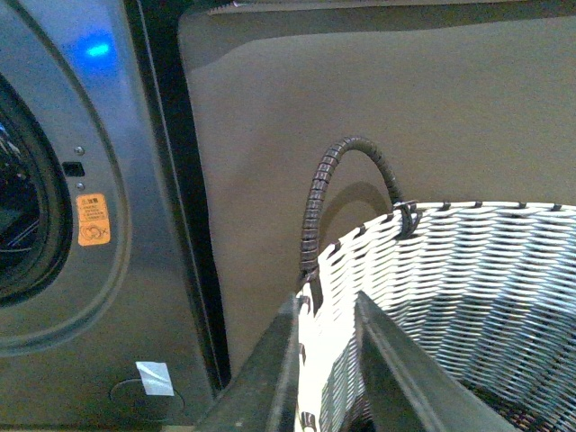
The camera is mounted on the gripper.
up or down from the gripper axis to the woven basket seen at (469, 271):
down
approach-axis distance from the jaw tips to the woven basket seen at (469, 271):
0.231 m
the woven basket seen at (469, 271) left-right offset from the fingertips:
0.187 m right
